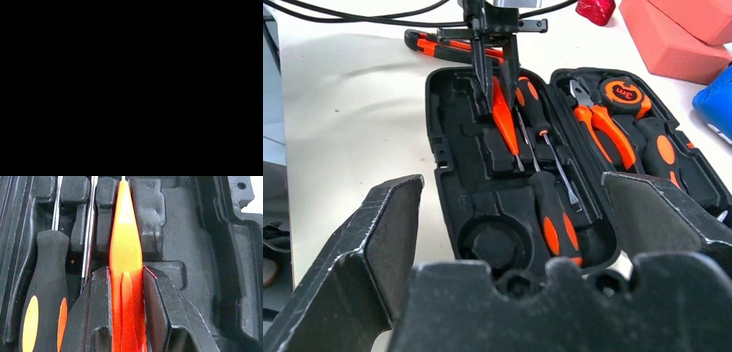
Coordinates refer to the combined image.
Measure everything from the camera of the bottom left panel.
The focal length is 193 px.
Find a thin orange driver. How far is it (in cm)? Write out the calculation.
Pixel: (126, 243)
Opposite edges: (109, 267), (142, 266)
Size in the image = √((142 − 109)² + (267 − 266)²) = 33 px
Actual size ≈ 1.6 cm
Depth = focal length × actual size / size in the image = 193 × 1.6 / 33 = 9.4 cm
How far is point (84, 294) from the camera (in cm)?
7.5
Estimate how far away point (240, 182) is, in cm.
10.7
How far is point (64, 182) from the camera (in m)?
0.115
